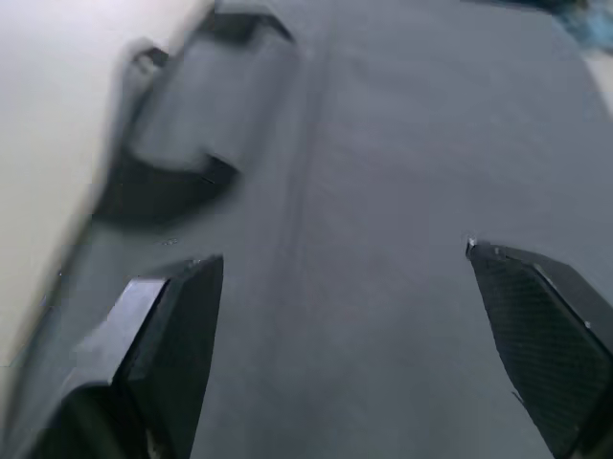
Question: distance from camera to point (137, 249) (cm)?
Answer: Approximately 14.8 centimeters

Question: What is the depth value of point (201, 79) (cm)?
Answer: Approximately 21.2 centimeters

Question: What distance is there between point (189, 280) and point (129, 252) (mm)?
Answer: Approximately 85 millimeters

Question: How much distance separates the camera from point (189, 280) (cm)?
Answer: Approximately 7.4 centimeters

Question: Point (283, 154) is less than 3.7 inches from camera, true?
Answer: No

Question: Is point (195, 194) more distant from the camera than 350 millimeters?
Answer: No

